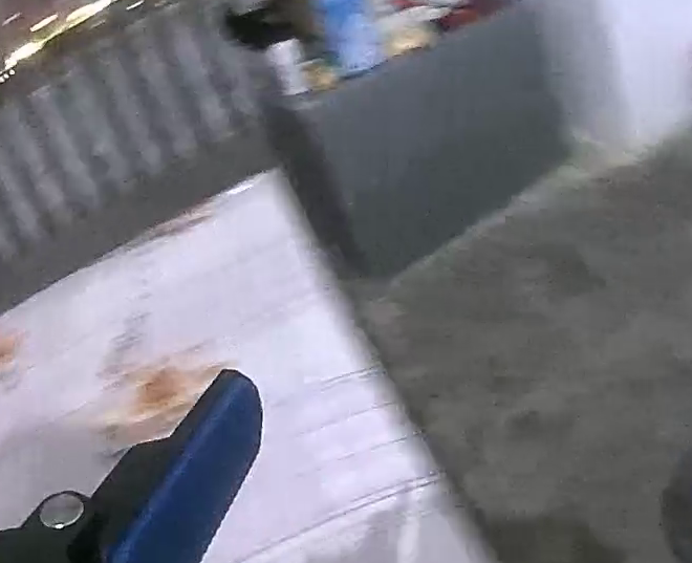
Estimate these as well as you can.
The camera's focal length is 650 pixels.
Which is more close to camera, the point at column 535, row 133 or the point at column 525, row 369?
The point at column 525, row 369.

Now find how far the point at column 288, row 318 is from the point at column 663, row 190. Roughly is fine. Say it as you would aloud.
One hundred one centimetres.

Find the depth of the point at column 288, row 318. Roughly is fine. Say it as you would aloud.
Forty-six centimetres.

